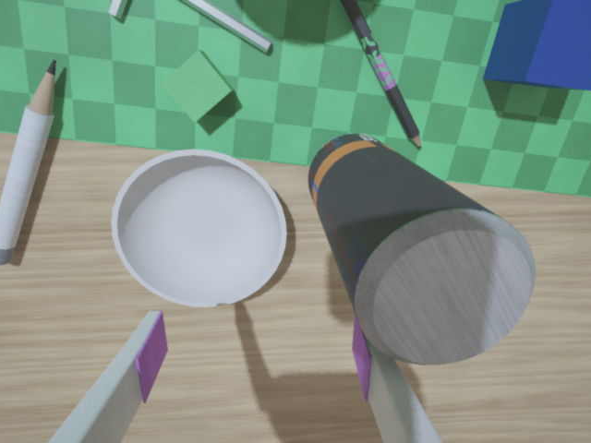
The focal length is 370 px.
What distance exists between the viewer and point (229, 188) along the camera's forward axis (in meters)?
0.22

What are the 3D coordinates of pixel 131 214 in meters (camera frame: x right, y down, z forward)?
(-0.094, -0.004, 0.211)

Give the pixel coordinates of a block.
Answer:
(197, 85)

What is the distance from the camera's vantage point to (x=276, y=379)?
0.29 metres

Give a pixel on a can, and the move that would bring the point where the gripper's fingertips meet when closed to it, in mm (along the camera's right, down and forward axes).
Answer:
[417, 254], offset (47, -36, -54)

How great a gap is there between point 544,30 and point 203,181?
0.18 meters

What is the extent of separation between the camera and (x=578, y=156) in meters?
0.24

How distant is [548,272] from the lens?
0.886 ft

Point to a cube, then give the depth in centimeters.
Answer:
(556, 42), 17.5 centimeters

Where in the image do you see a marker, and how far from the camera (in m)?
(22,171), 0.200 m

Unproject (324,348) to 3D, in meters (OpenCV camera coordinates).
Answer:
(0.021, 0.095, 0.280)

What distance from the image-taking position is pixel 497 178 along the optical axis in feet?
0.78

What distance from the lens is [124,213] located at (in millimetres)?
205

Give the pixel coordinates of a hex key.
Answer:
(214,15)

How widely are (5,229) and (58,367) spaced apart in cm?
11.7

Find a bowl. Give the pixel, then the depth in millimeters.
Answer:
(199, 228), 231 millimeters

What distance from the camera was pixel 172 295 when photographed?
0.728 ft

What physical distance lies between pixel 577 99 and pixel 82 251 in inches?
12.41

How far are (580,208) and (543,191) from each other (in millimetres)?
31

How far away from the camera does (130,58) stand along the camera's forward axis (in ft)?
0.64
